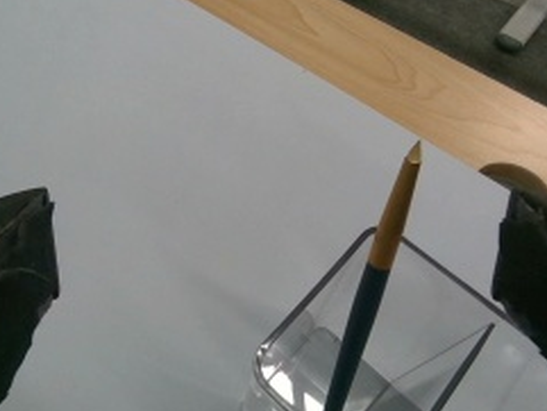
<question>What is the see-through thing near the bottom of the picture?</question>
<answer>A clear plastic container</answer>
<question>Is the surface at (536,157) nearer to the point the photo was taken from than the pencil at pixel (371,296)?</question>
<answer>no</answer>
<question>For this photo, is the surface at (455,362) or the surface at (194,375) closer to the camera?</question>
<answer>the surface at (455,362)</answer>
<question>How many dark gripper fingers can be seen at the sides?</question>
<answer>Two</answer>
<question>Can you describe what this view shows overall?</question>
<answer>A robot's gripper, with a dark finger at each side, looks down on a pale surface. Below it is a clear plastic container with a slim two-tone writing tool or brush standing in it. A strip of light wood runs along the edge of the surface, with dark floor beyond.</answer>
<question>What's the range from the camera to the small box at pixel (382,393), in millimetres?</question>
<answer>roughly 227 mm</answer>
